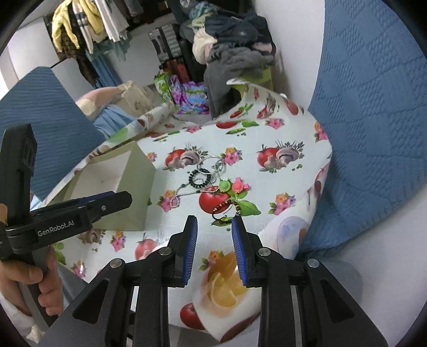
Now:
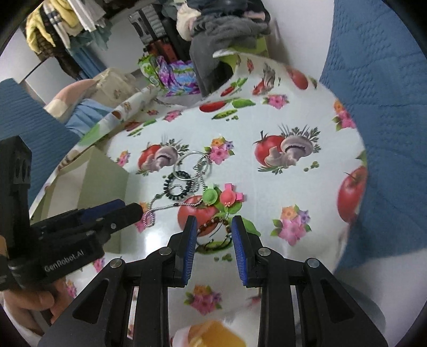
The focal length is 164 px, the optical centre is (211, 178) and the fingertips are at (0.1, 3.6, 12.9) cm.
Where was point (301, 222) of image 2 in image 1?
[290, 203]
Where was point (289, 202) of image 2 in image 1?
[281, 191]
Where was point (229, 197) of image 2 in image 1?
[239, 186]
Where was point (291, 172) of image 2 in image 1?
[282, 171]
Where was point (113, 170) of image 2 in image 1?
[146, 164]
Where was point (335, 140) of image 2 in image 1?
[314, 149]
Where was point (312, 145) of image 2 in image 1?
[298, 154]
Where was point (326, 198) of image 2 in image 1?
[307, 187]
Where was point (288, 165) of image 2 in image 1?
[280, 167]
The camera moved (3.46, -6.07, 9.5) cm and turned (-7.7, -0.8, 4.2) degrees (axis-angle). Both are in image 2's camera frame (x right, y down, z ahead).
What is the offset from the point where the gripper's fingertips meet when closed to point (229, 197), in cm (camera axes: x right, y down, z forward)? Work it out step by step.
In image 1: (239, 186)
Lens distortion: small
Corrected for the turn = (239, 186) rotated by (7.7, 0.8, -4.2) degrees = (241, 162)
Parallax in y = 162 - 197 = -35 px
Pixels from centre = 162 - 178 = -16 px
Depth = (focal length * move down - pixels from centre * move ahead) / parallax = (164 * (-6.07) - (-16) * 9.5) / (-35) = (-995.48 - (-152)) / (-35) = -843.48 / (-35) = 24.1 cm
Right of the camera = (x - centre x) * depth / focal length = (229 - 211) * 24.1 / 164 = 2.6 cm
Down from the camera = (y - centre y) * depth / focal length = (197 - 178) * 24.1 / 164 = 2.8 cm
From the fingertips = (right, down, depth) - fingertips = (2.6, 2.8, 24.1) - (0.1, 3.6, 12.9) = (2.5, -0.8, 11.2) cm
Between the fingers? no
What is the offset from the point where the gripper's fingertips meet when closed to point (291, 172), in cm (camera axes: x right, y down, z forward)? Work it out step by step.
In image 1: (282, 171)
Lens distortion: small
Corrected for the turn = (282, 171) rotated by (7.7, 0.8, -4.2) degrees = (284, 143)
Parallax in y = 143 - 172 = -29 px
Pixels from centre = 143 - 178 = -35 px
Depth = (focal length * move down - pixels from centre * move ahead) / parallax = (164 * (-6.07) - (-35) * 9.5) / (-29) = (-995.48 - (-332.5)) / (-29) = -662.98 / (-29) = 22.9 cm
Right of the camera: about 12.1 cm
Down from the camera: about -0.8 cm
From the fingertips = (right, down, depth) - fingertips = (12.1, -0.8, 22.9) - (0.1, 3.6, 12.9) = (12.0, -4.4, 10.0) cm
Between the fingers? no
